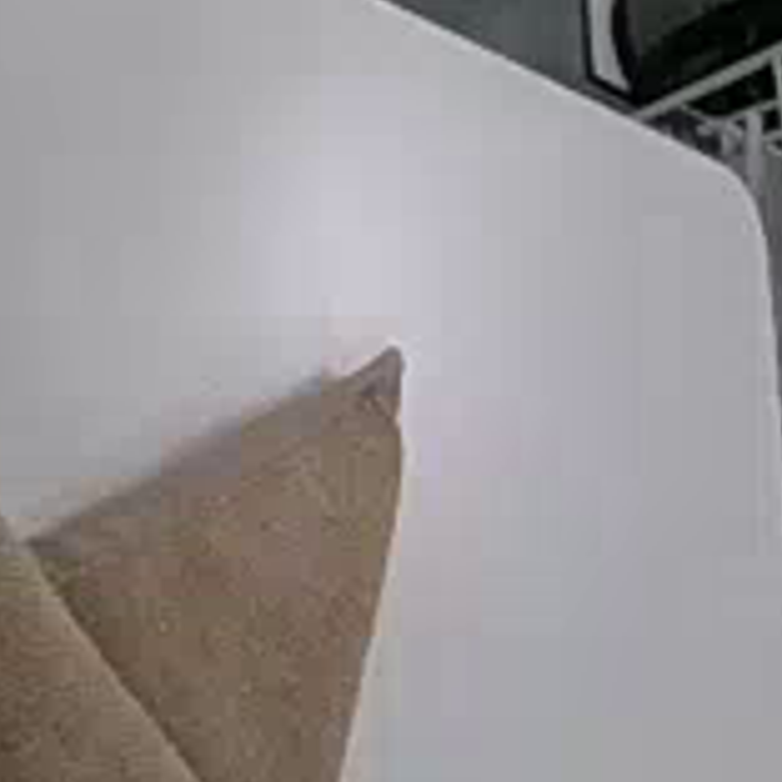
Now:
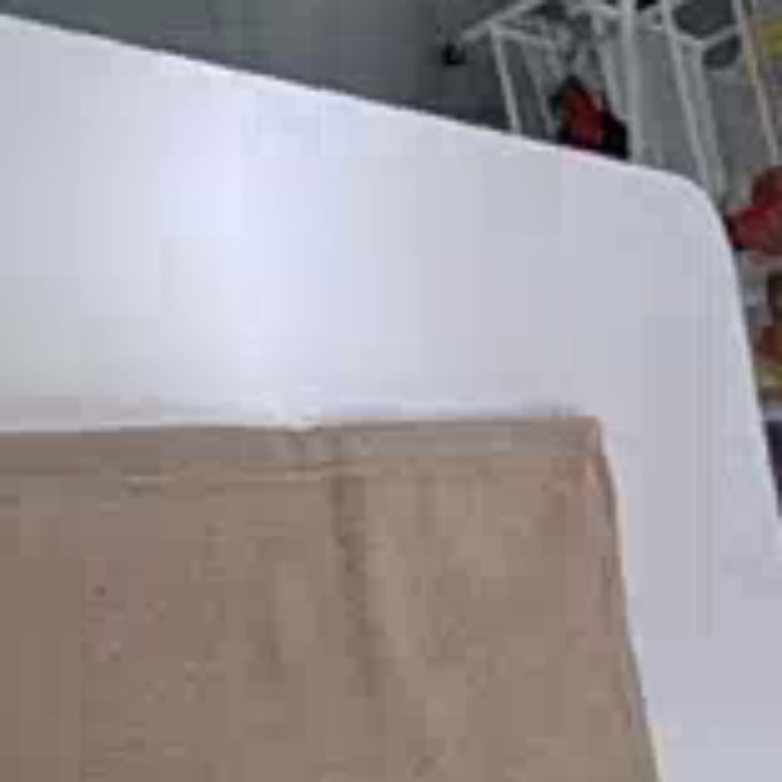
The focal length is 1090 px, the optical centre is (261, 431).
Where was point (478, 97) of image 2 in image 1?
hidden
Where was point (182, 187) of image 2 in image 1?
[238, 34]
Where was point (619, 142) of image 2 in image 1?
hidden
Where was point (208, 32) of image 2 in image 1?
hidden
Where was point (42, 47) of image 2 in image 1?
out of view
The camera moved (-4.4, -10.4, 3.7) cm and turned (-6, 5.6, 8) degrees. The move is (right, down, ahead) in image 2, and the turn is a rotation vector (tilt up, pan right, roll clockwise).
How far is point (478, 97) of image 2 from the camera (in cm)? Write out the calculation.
In image 1: hidden, so can't triangulate
Depth by eye ~ 185.3 cm
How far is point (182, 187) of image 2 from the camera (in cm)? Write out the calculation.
In image 1: (238, 34)
Lens distortion: small
Without the rotation = (238, 34) rotated by (6, -5.6, -8) degrees = (61, -90)
Shift in y = -90 - 187 = -277 px
Pixels from centre = -90 - 431 = -521 px
Depth = (focal length * move down - pixels from centre * move ahead) / shift = (1090 * (-10.4) - (-521) * 3.7) / (-277) = (-11336 - (-1927.7)) / (-277) = -9408.3 / (-277) = 34.0 cm
